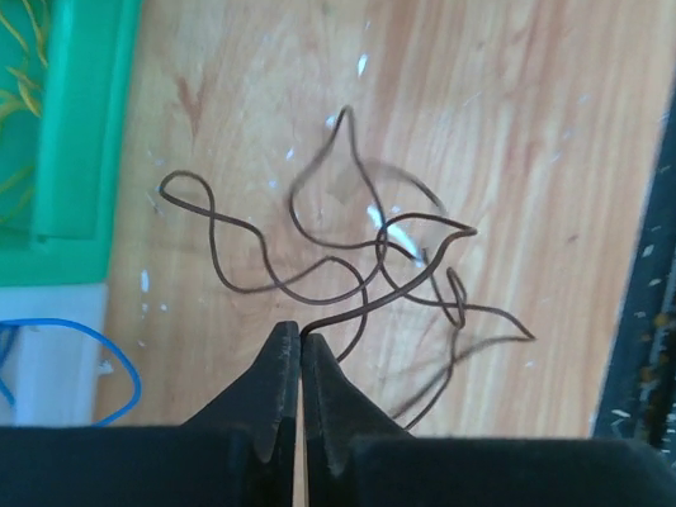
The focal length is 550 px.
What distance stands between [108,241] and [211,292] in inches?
2.02

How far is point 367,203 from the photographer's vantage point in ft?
0.764

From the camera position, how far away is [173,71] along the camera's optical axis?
0.706 feet

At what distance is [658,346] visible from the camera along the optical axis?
0.274m

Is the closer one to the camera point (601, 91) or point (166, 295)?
point (166, 295)

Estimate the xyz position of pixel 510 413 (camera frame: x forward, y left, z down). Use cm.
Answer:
(25.3, -7.8, 7.4)

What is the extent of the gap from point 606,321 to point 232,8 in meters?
0.212

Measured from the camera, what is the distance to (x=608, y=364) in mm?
279

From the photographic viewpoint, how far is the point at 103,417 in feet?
0.730

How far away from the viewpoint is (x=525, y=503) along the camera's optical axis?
3.2 cm

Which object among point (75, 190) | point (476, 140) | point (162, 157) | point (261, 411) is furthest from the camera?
point (476, 140)

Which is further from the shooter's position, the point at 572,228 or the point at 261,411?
the point at 572,228

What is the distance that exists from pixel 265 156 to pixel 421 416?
0.133m

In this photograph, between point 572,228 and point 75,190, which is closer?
point 75,190

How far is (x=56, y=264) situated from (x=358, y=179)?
12.1 centimetres

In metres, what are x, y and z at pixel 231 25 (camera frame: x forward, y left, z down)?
(0.217, 0.043, -0.090)

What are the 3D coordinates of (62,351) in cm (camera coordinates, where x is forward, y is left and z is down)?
(17.9, 9.4, 3.3)

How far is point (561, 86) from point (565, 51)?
0.015 meters

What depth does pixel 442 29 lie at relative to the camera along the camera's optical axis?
9.10 inches

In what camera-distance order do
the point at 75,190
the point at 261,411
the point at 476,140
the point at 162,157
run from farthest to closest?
the point at 476,140 → the point at 162,157 → the point at 75,190 → the point at 261,411

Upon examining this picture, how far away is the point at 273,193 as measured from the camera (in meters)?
0.226

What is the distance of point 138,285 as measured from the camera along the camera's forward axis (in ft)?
0.724

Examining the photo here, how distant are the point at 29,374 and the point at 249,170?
0.364 ft
